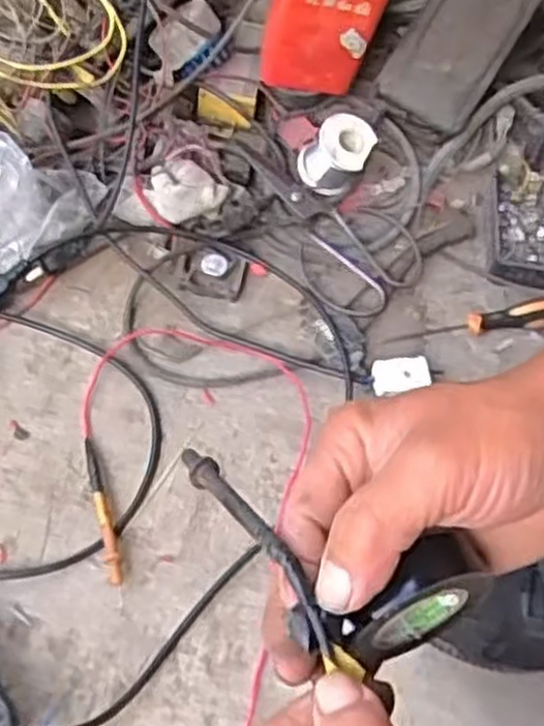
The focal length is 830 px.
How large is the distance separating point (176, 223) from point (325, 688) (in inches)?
18.37

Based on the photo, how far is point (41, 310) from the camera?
65.7 centimetres

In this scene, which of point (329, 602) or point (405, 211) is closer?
point (329, 602)

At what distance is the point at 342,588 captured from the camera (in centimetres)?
30.2

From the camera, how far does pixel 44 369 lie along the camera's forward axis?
63.8 cm

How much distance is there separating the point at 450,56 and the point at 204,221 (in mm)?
278

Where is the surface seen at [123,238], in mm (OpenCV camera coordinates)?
(-125, -105, 682)

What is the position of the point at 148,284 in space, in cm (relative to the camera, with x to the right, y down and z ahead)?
(-10.2, -6.5, 67.1)

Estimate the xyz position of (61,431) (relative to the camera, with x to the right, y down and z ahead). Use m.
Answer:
(-0.156, 0.050, 0.614)

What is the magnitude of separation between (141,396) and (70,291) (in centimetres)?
11.3

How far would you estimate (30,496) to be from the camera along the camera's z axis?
1.925 feet

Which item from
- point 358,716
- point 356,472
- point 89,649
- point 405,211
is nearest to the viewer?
point 358,716

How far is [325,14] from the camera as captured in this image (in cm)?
68.8

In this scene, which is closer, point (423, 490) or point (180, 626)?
point (423, 490)

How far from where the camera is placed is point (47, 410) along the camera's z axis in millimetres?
622

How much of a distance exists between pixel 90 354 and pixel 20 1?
0.321 meters

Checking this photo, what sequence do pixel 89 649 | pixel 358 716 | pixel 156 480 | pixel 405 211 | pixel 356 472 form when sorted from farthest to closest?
pixel 405 211 → pixel 156 480 → pixel 89 649 → pixel 356 472 → pixel 358 716

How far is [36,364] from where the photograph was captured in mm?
637

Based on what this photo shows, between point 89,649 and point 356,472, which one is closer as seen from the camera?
point 356,472

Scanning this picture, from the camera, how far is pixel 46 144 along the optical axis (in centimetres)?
67.8

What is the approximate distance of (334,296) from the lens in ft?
2.316

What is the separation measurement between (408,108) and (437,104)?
2.7 centimetres

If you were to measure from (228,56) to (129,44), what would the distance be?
9.8 cm
